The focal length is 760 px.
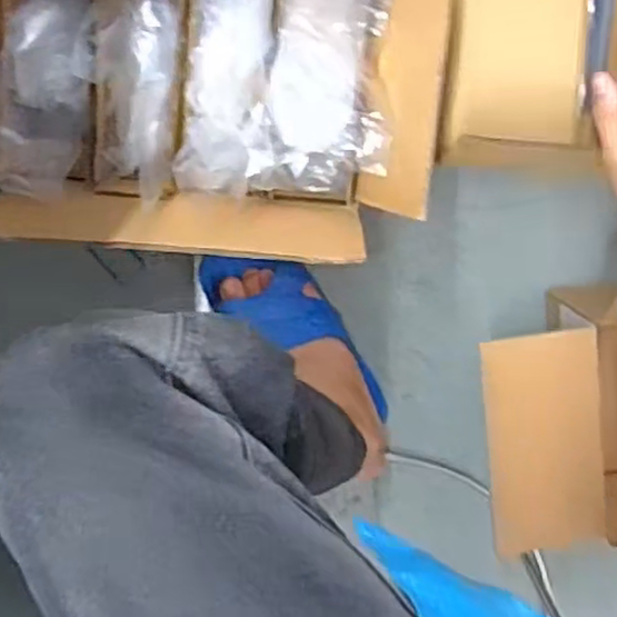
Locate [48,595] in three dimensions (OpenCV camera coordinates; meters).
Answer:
(-0.116, 0.126, 0.343)

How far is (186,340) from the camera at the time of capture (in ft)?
1.28

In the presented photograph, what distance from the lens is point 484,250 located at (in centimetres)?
80.8

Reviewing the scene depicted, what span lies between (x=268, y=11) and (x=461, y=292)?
378 mm

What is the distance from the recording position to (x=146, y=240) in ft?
1.86

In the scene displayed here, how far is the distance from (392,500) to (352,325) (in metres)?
0.20

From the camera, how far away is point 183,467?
34.3cm

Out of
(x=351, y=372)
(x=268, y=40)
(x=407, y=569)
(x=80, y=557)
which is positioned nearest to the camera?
(x=80, y=557)

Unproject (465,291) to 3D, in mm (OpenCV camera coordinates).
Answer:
(161, -20, 814)

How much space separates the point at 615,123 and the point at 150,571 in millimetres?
405

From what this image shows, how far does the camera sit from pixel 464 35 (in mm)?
612

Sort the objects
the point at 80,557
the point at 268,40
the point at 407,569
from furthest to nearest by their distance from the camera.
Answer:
the point at 268,40, the point at 407,569, the point at 80,557

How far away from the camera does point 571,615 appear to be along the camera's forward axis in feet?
2.82

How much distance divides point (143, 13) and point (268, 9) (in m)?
0.10

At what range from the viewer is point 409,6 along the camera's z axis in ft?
1.81

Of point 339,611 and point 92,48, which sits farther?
point 92,48

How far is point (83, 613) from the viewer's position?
33.7 cm

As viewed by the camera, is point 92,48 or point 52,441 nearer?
point 52,441

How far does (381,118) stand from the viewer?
57.7cm

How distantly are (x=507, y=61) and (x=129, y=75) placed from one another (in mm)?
306

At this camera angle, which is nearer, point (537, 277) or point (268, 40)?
point (268, 40)

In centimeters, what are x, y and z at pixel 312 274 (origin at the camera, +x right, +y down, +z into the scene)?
(0.3, -3.8, 79.9)

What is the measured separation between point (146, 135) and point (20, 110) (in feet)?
0.42
